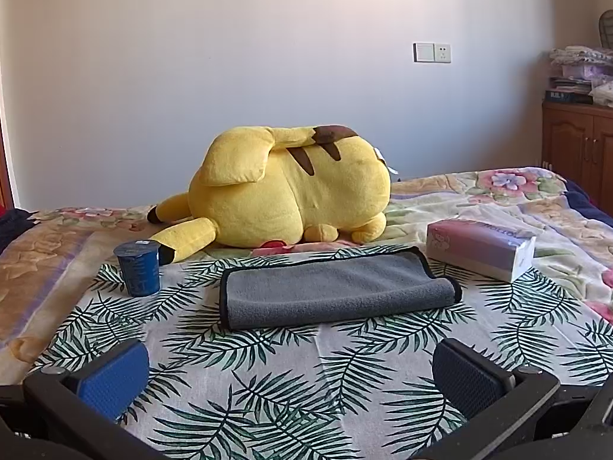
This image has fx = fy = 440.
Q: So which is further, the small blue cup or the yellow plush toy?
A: the yellow plush toy
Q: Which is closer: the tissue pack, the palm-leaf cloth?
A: the palm-leaf cloth
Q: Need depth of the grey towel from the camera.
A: roughly 556 millimeters
